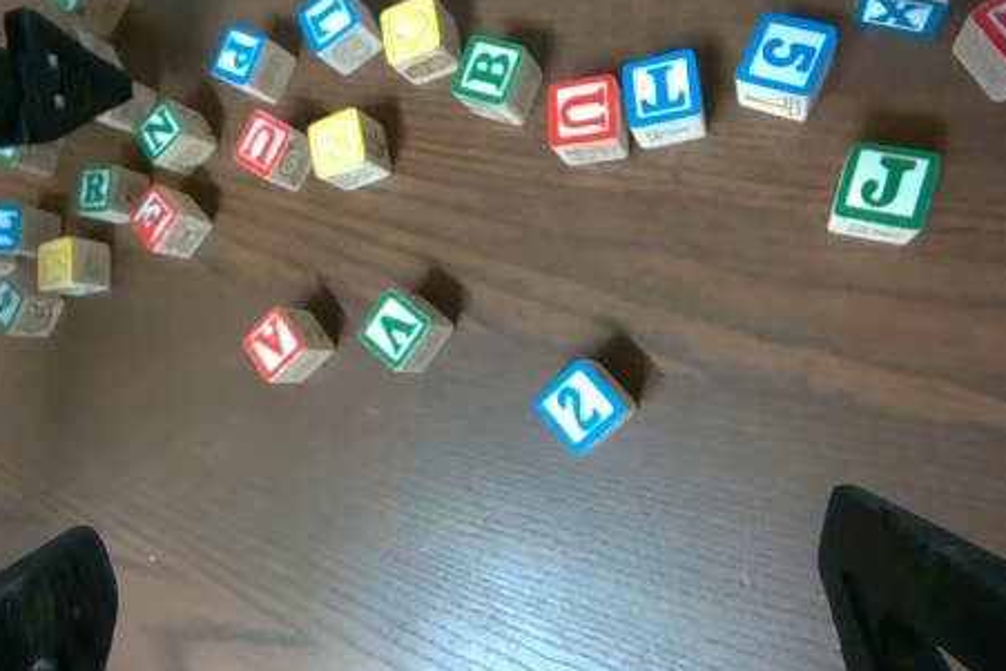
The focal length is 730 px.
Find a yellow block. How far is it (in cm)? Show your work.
Location: (409, 18)
Opposite edges: (384, 38), (437, 18)
Span in pixels = sqrt((437 - 384)**2 + (38 - 18)**2) = 57 px
Actual span ~ 2.9 cm
Depth = focal length * actual span / span in pixels = 730 * 2.9 / 57 = 37.1 cm
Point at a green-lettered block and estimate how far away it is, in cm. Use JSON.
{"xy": [888, 172], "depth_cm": 26.8}
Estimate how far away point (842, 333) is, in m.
0.30
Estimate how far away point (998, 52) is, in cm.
25.9
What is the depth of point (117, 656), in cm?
43.8
